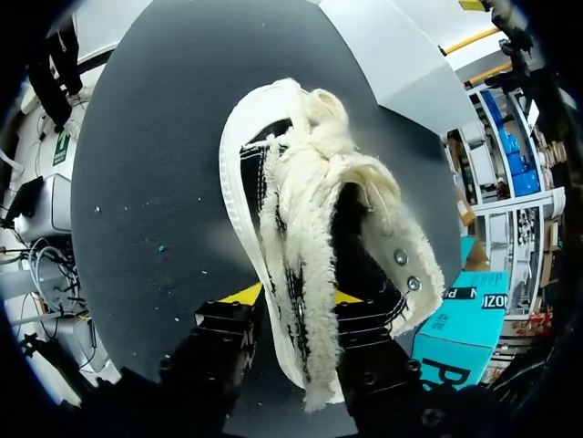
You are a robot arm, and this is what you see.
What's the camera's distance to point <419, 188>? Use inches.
About 10 inches from the camera.
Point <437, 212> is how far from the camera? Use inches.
11 inches or so.
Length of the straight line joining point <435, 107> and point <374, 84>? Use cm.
Best guess: 13 centimetres.
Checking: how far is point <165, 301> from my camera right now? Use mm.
Approximately 105 millimetres.
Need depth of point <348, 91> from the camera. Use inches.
Maybe 8 inches.
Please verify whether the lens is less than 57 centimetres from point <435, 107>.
yes
